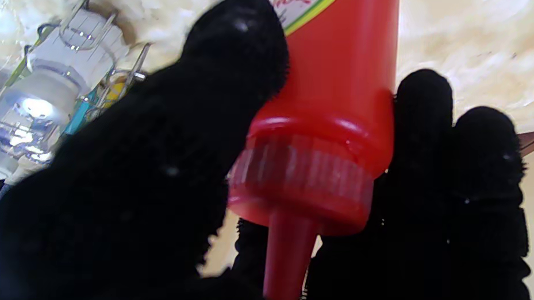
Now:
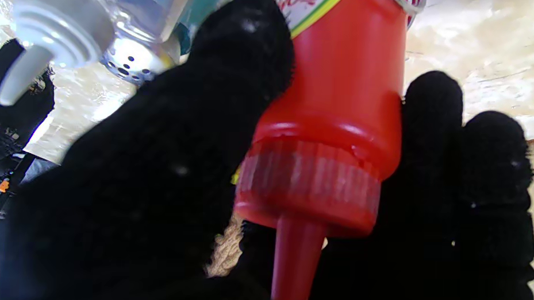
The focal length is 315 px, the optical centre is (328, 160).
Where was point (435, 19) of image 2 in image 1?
hidden
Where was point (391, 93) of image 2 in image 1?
on the gripper
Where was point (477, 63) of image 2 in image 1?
hidden
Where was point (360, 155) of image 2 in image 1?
moved
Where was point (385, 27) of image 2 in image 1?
moved
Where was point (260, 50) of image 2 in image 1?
on the gripper
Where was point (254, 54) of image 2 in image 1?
on the gripper
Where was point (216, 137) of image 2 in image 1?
on the gripper
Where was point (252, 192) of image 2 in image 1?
on the gripper
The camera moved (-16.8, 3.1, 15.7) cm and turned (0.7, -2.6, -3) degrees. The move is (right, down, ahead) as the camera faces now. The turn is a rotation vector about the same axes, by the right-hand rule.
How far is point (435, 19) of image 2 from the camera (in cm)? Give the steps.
In image 1: hidden, so can't triangulate
Depth by eye ≈ 20.1 cm
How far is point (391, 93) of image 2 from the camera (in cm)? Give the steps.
In image 1: it moves with the camera, so can't triangulate
Depth by eye ≈ 10.4 cm
